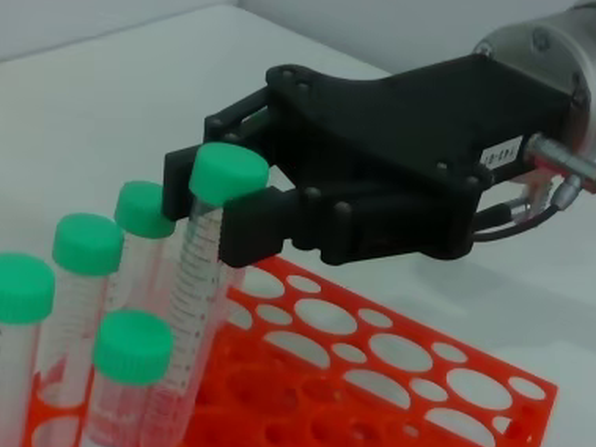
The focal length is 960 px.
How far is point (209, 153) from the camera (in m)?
0.279
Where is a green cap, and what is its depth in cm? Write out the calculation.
Pixel: (228, 172)
Endpoints: (194, 167), (262, 187)
Size in pixels = √((262 - 194)² + (187 - 167)²) = 71 px
Real size ≈ 2.1 cm
Depth = focal length · real size / size in pixels = 960 · 2.1 / 71 = 28.4 cm
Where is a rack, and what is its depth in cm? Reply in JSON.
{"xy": [526, 400], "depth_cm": 40.3}
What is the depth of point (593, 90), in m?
0.334
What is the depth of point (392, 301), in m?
0.551
